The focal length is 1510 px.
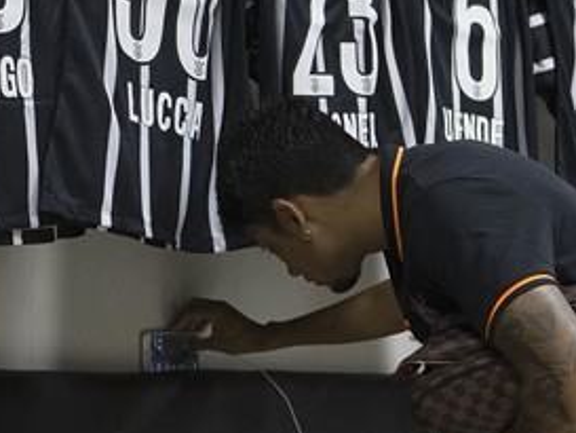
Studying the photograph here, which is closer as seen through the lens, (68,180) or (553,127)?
(68,180)

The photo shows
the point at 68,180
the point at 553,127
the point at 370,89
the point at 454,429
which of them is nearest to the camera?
the point at 454,429

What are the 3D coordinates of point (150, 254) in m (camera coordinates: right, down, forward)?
(-0.28, 0.08, 3.05)

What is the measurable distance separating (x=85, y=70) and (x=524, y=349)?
38.5 inches

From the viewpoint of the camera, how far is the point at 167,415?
2.77 metres

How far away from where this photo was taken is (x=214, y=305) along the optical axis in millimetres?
3013

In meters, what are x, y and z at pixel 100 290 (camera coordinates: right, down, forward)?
(-0.37, 0.15, 2.97)

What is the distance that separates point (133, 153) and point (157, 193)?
84 mm

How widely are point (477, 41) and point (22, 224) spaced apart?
1243 mm

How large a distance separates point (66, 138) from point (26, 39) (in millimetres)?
176

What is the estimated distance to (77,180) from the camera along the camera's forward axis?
98.5 inches

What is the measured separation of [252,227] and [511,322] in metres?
0.51

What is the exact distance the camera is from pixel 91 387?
268cm

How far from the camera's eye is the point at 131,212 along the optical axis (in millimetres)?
2573

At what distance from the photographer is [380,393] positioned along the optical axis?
3183mm

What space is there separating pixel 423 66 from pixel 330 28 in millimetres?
271

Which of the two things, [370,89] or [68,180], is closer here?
[68,180]

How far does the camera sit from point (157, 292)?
120 inches

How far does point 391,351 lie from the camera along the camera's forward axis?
356 cm

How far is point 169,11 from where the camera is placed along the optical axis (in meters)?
2.69

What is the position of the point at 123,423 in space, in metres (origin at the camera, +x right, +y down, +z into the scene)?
(-0.30, 0.37, 2.70)

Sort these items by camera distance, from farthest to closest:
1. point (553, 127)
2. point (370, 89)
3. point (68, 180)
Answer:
point (553, 127) > point (370, 89) > point (68, 180)

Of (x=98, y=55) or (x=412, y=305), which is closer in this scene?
(x=412, y=305)
